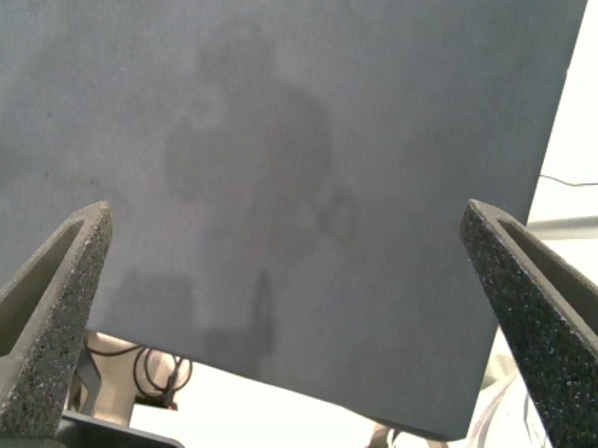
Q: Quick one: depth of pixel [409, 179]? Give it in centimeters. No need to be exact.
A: 40 centimeters
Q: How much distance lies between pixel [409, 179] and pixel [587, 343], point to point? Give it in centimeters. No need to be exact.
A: 33 centimeters
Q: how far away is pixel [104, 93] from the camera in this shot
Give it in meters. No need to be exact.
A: 0.33 meters
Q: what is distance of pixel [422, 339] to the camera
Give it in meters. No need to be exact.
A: 0.40 meters
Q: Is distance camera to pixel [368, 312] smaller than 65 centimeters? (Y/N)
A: Y
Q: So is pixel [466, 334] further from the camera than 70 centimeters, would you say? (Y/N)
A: N
